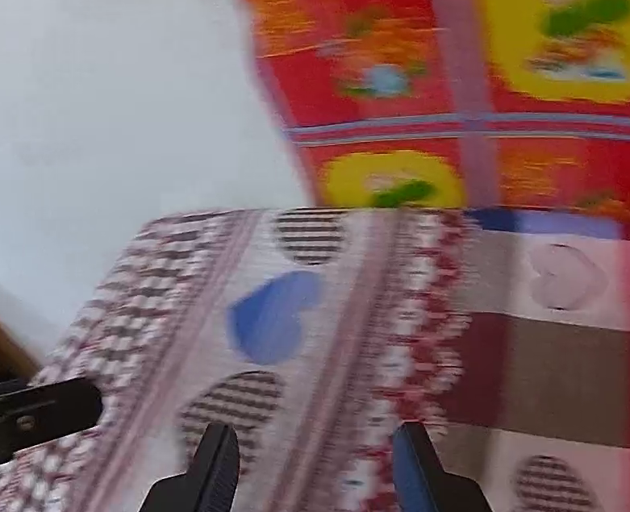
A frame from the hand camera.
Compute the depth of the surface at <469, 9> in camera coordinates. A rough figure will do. 26 centimeters.
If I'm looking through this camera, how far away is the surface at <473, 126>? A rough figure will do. 33 centimeters.
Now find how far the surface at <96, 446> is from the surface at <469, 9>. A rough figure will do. 38 centimeters.
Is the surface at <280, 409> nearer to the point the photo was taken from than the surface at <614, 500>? No.
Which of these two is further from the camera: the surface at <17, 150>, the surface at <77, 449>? The surface at <17, 150>.
